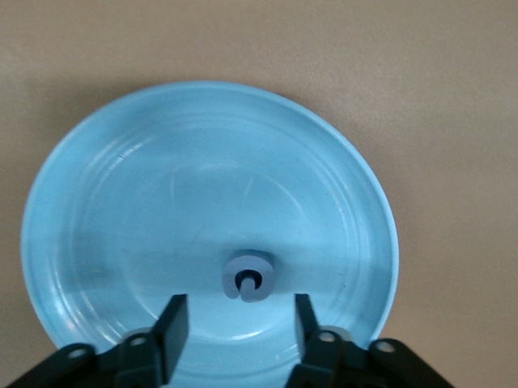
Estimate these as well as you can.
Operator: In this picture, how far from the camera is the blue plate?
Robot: around 17.2 centimeters
